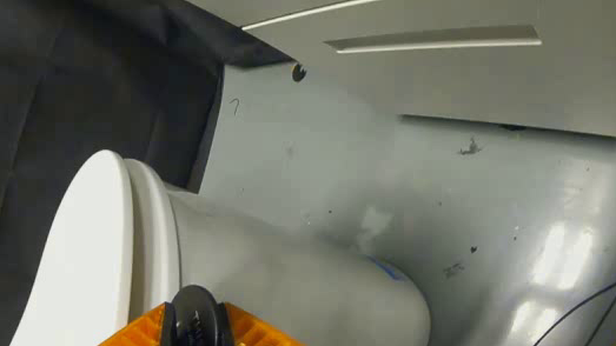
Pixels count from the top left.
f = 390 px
depth at the floor at (x=494, y=203): 0.46m
the surface at (x=456, y=141) camera depth: 0.52m
the surface at (x=295, y=178) depth from viewpoint: 0.72m
camera depth of the surface at (x=75, y=90): 0.88m
